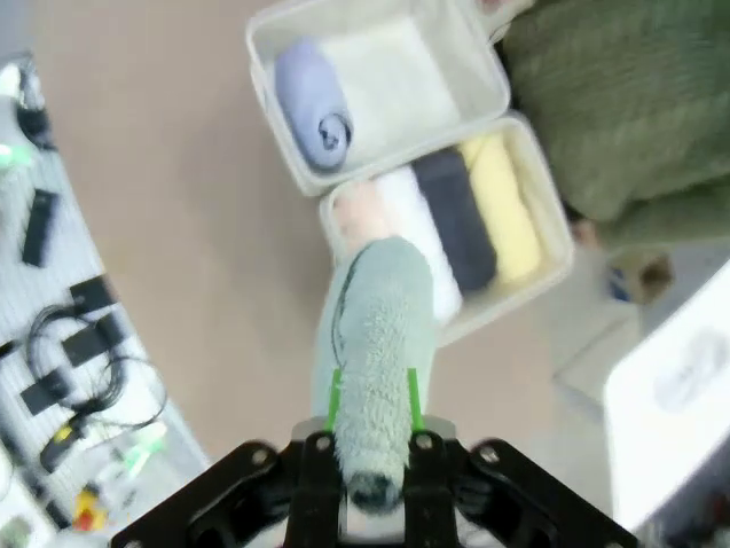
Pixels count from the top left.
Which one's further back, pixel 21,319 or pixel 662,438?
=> pixel 662,438
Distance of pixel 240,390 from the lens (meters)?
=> 0.600 m
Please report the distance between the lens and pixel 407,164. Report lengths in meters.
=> 0.532 m
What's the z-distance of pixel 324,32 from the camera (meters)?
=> 0.520 m
